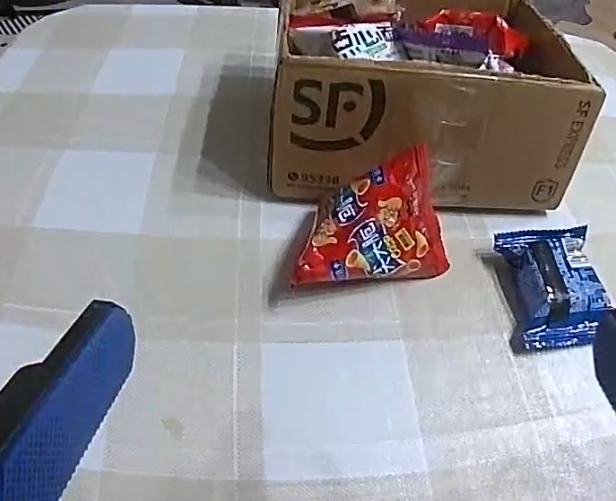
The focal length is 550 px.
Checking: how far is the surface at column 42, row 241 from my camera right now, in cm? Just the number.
36.6

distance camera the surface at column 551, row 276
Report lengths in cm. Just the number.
34.8

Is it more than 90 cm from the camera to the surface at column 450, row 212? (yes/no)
No

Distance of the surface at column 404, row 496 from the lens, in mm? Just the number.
269

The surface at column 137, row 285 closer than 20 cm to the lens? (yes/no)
No

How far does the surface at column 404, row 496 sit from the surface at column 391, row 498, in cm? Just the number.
0.7

